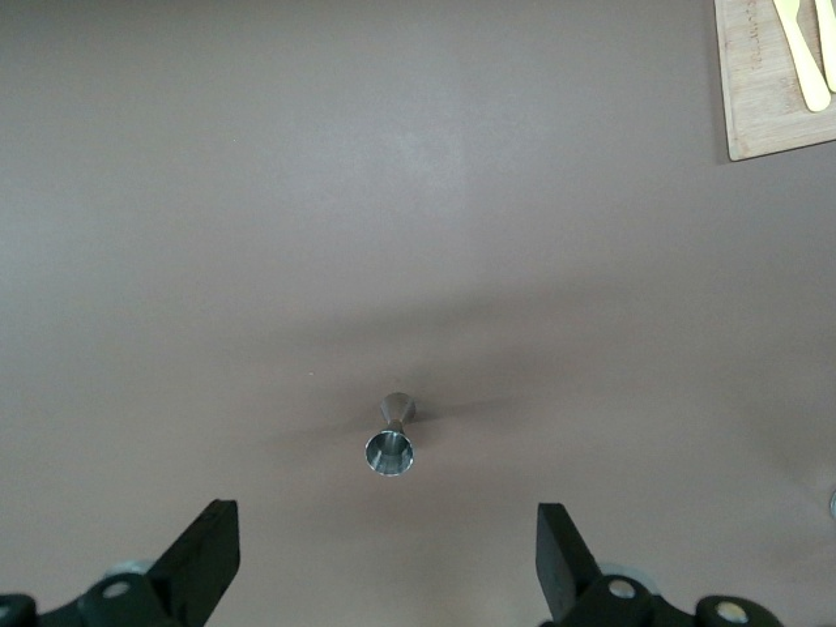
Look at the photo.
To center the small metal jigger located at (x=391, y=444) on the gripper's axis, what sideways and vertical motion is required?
left: 23 mm / down: 102 mm
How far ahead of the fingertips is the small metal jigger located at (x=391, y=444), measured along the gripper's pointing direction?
361 mm
